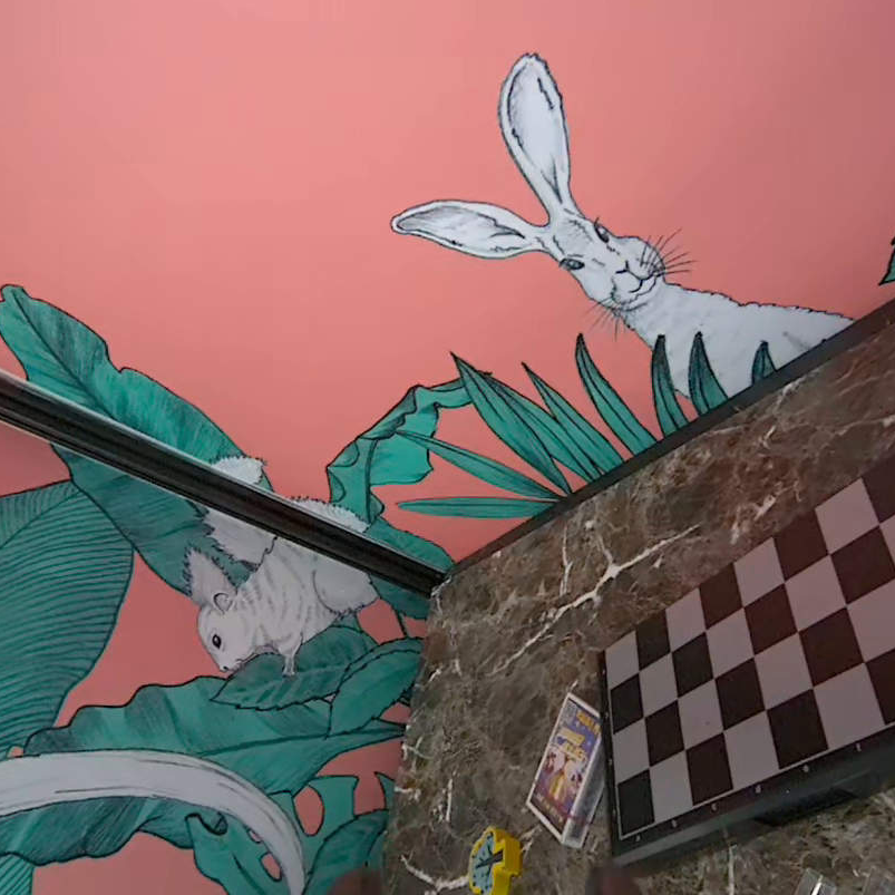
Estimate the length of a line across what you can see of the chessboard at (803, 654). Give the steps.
Physical size ~ 14.2 cm
Edge pixels: (759, 545), (860, 795)
Size in the image = sqrt((860 - 759)**2 + (795 - 545)**2) = 270 px
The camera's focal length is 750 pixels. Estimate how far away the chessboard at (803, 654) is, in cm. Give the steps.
Depth = focal length * physical size / size in the image = 750 * 14.2 / 270 = 39.4 cm
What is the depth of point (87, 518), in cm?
82.0
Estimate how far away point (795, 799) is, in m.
0.39
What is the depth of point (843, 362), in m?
0.51
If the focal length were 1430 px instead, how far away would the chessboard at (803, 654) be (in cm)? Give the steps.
Depth = focal length * physical size / size in the image = 1430 * 14.2 / 270 = 75.2 cm
